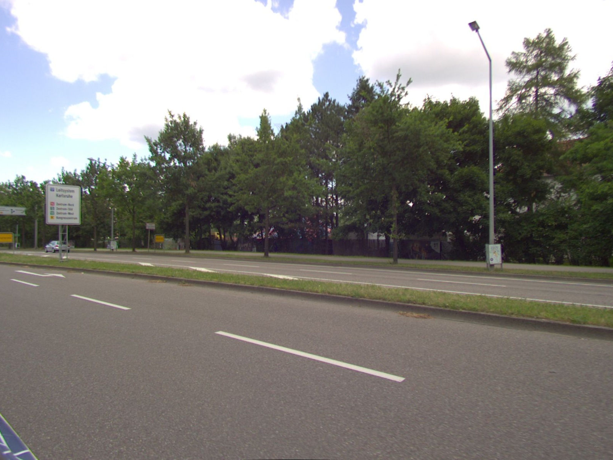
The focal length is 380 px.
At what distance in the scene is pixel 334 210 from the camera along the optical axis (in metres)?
33.8

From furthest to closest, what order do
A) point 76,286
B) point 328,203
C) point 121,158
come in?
point 121,158 > point 328,203 > point 76,286

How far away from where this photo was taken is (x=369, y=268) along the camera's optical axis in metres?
20.1

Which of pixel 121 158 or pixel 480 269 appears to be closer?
pixel 480 269

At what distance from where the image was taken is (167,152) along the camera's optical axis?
34.6 m

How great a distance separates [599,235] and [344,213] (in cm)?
1662

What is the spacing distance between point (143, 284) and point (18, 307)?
12.1ft

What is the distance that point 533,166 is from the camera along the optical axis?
23508mm

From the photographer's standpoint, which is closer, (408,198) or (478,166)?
(478,166)

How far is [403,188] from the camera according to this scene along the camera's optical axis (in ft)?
82.0

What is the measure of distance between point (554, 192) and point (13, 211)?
7154 centimetres

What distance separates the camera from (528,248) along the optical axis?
26.8 metres

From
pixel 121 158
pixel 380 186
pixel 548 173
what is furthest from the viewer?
pixel 121 158

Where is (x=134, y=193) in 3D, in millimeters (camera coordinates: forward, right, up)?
(37478, -17152, 3528)

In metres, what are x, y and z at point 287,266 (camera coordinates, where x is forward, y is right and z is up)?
(22.13, -1.10, -2.03)

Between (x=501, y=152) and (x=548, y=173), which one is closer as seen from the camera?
(x=501, y=152)

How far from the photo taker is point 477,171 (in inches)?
895

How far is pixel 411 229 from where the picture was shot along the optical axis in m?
26.4

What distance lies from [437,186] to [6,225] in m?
81.2

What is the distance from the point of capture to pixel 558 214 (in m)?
23.7

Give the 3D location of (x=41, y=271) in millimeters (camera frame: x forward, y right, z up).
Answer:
(16844, -11973, -1836)

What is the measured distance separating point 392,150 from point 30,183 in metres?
59.5

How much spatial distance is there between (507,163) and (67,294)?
78.6 feet
